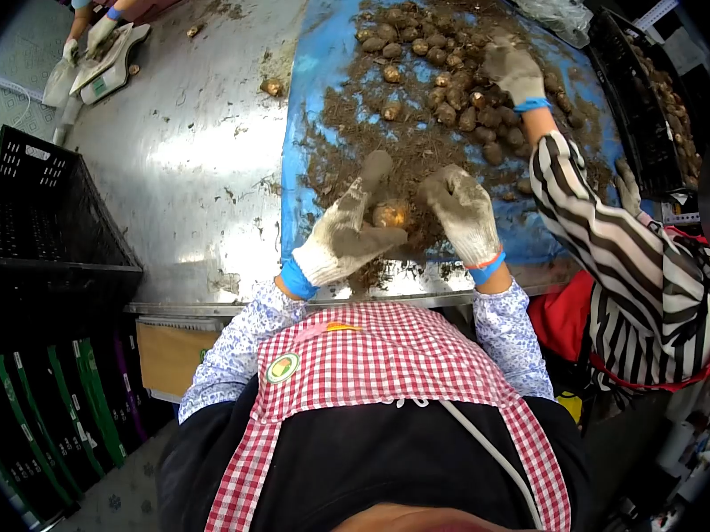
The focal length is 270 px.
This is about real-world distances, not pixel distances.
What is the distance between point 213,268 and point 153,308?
18.9 centimetres

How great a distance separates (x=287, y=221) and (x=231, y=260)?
0.459ft

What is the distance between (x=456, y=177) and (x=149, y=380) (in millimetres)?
1106

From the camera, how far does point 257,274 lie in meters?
0.497

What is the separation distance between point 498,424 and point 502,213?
0.427 metres

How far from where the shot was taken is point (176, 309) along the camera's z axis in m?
0.484

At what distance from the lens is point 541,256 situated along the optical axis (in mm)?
484

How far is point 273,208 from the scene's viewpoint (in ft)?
1.628

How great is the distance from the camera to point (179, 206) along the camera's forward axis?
0.507m

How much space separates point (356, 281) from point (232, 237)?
0.851 ft

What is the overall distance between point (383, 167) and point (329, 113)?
0.949 ft

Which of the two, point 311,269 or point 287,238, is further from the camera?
point 287,238

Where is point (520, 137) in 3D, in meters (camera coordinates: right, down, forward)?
(0.341, -0.263, 0.441)

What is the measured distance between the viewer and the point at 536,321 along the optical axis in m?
0.521

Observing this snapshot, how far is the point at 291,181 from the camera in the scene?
0.492 metres

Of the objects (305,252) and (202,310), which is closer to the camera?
(305,252)

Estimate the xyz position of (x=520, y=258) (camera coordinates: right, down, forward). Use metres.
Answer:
(0.337, -0.015, 0.486)

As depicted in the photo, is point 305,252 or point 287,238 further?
point 287,238

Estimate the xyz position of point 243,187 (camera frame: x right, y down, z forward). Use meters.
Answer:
(-0.221, -0.157, 0.499)

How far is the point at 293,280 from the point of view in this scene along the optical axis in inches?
12.11

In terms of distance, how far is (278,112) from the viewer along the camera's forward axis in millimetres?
494
